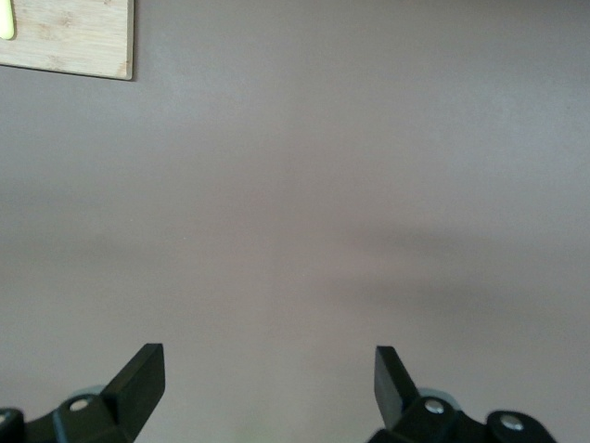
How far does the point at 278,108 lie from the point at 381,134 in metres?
0.15

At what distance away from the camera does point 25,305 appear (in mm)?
580

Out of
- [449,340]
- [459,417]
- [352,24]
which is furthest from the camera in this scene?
[449,340]

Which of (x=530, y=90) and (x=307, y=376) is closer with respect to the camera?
(x=530, y=90)

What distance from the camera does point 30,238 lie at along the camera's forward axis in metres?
0.56

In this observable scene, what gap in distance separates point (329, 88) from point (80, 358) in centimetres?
58.9

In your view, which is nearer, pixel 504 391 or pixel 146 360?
pixel 146 360

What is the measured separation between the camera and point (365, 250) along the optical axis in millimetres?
543

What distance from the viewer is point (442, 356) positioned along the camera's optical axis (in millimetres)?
576

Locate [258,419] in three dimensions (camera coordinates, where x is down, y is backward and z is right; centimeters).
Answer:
(34.0, -61.4, -6.3)

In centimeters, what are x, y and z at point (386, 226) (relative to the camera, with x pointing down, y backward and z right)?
(0.7, -53.4, 13.6)

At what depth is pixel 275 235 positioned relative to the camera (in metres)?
0.54

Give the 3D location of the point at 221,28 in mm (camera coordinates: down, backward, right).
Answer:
(-261, -483, -100)

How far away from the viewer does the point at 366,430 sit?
24.07 inches

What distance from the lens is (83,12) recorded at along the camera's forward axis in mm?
477

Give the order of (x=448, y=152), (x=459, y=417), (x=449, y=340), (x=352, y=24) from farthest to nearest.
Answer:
(x=449, y=340)
(x=448, y=152)
(x=352, y=24)
(x=459, y=417)

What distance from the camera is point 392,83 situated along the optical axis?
1.611 ft

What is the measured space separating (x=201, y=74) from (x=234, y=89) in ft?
0.16

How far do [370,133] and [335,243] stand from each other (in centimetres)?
16.8

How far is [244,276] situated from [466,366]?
1.276 feet

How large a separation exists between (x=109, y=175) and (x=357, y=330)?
448 millimetres

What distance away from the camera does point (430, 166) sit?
51.3 centimetres

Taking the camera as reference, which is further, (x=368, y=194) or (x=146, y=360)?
(x=368, y=194)
